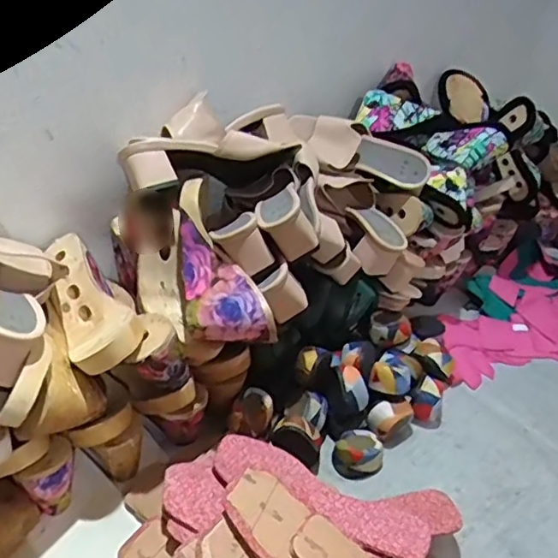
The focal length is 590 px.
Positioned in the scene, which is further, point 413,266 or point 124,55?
point 413,266

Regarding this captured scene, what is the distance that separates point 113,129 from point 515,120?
23.18 inches

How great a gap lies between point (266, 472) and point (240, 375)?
0.138 m

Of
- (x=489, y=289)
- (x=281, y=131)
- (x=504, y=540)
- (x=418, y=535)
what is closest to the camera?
(x=418, y=535)

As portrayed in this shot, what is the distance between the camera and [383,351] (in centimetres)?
85.6

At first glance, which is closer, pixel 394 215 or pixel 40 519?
pixel 40 519

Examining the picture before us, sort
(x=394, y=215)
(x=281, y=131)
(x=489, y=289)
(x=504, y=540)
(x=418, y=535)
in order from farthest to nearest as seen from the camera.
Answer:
(x=489, y=289)
(x=394, y=215)
(x=281, y=131)
(x=504, y=540)
(x=418, y=535)

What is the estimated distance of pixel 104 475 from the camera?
26.27 inches

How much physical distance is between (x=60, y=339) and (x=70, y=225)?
0.536ft

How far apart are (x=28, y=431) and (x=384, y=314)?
517mm

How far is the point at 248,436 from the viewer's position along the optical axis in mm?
691

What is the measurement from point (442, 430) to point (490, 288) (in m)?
0.337

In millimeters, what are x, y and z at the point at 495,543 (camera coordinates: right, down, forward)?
(245, 298, 663)

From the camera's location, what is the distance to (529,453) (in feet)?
2.541

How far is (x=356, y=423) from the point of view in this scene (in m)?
0.768

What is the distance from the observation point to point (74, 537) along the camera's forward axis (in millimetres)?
609

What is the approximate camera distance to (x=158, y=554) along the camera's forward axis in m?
0.591

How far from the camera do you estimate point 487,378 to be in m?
0.873

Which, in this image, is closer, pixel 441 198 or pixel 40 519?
pixel 40 519

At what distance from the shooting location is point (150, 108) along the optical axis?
2.364 ft

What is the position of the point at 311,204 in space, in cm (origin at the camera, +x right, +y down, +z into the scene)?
(4.0, -9.2, 72.7)

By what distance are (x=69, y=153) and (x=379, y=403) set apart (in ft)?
1.615

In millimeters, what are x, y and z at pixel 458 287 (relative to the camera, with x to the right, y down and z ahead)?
(320, 14, 1048)
